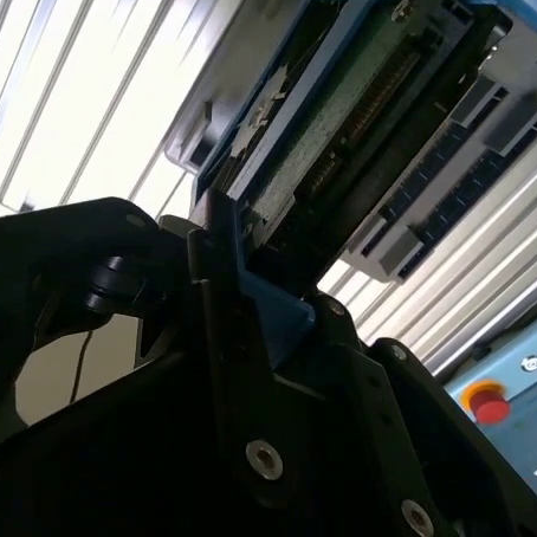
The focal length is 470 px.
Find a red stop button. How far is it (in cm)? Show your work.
Location: (489, 406)
Edges: (480, 390), (498, 422)
Size in pixels = √((498 - 480)² + (422 - 390)²) = 37 px
Real size ≈ 2.9 cm
Distance = focal length × real size / size in pixels = 470 × 2.9 / 37 = 36.8 cm
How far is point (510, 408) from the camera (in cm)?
38.6
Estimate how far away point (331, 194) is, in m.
0.129
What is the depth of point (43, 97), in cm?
30.1
